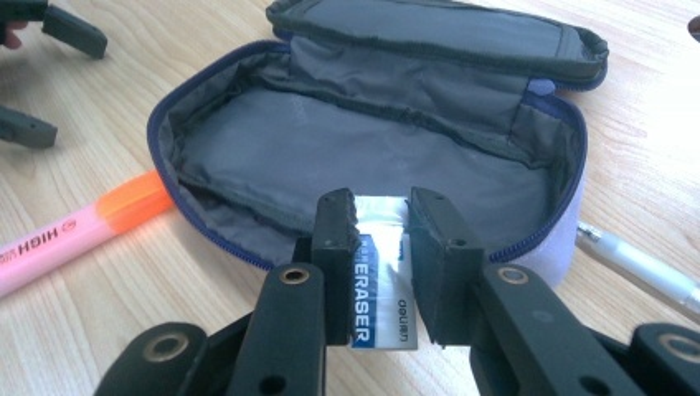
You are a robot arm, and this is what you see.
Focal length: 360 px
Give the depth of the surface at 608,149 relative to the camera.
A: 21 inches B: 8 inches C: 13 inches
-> B
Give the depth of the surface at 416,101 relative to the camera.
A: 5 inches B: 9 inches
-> B
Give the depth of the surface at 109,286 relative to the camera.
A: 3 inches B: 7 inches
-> B
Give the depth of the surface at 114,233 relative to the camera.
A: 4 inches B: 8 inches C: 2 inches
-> B
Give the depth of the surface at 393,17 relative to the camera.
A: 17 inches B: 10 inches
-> B
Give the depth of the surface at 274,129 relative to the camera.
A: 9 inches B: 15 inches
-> A
